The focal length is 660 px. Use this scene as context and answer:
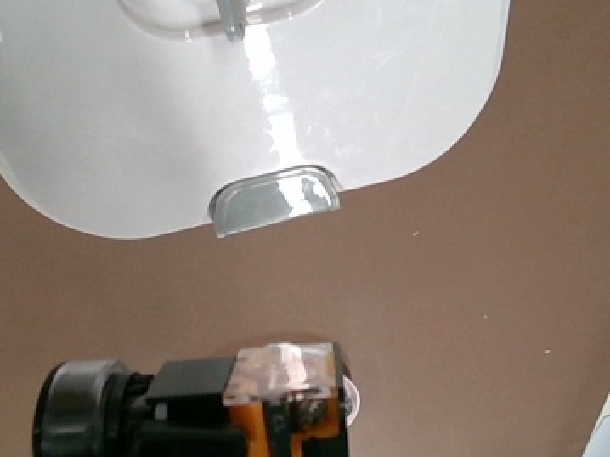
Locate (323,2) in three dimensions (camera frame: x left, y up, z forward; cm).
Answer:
(-0.7, 9.1, 27.5)

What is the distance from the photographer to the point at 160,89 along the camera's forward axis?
0.918 ft

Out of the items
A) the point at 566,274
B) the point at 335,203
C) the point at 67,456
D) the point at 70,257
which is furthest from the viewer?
the point at 566,274

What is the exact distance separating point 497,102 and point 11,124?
1.215 feet

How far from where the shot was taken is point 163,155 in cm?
30.0

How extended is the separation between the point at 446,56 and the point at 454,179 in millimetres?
268

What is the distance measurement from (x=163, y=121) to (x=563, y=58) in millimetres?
345

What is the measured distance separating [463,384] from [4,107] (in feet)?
2.12

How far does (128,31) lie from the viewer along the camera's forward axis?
0.26 metres

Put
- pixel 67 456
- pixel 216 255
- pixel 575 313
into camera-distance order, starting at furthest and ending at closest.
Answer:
1. pixel 575 313
2. pixel 216 255
3. pixel 67 456

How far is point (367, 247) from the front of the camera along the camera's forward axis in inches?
23.25

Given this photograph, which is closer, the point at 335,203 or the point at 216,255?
the point at 335,203

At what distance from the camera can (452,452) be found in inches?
35.28

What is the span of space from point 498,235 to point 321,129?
357mm

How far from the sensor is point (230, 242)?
1.805 ft

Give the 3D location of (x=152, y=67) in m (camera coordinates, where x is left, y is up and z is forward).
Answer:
(0.063, 0.065, 0.273)

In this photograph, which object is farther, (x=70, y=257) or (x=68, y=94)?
(x=70, y=257)

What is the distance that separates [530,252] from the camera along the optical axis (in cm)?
64.8

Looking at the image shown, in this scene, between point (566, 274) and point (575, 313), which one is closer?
point (566, 274)

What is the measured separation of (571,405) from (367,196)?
20.62 inches

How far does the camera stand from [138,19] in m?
0.26

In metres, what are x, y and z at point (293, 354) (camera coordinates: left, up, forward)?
(0.004, -0.038, 0.195)

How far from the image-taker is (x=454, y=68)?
1.013 ft
